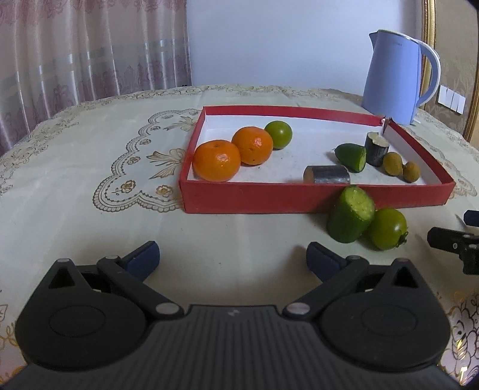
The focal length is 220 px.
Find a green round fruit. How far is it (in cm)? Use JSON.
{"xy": [280, 130], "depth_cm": 25.2}
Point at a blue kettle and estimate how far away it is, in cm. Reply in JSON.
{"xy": [393, 82], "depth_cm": 38.1}
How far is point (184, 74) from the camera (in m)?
1.183
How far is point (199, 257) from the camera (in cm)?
15.1
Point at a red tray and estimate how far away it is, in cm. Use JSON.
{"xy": [271, 187], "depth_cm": 16.5}
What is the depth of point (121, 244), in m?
0.157
